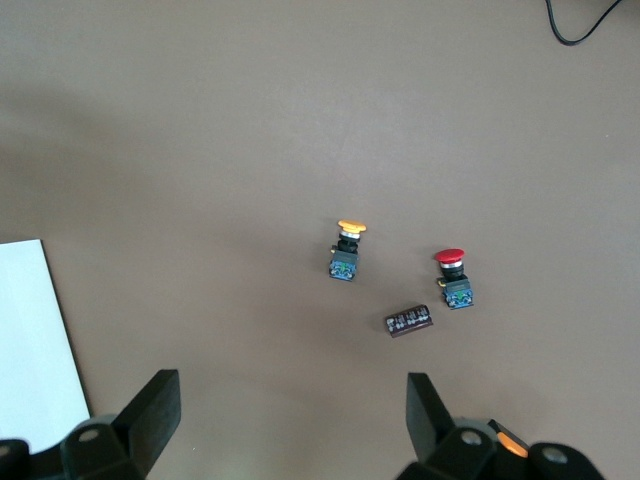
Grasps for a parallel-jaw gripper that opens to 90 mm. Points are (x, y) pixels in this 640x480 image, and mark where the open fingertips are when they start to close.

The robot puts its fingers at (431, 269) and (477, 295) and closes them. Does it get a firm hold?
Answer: Yes

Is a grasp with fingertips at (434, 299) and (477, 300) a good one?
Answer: Yes

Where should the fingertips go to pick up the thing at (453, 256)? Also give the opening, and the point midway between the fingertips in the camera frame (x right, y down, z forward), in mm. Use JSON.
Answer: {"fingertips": [[430, 282], [472, 273]], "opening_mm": 59, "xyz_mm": [181, 51, 544]}

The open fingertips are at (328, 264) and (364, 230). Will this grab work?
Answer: No

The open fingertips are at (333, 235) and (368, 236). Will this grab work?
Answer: Yes

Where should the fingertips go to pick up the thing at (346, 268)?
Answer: [[325, 245], [365, 253]]

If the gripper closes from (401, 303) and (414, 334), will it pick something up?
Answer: Yes

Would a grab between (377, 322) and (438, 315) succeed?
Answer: Yes

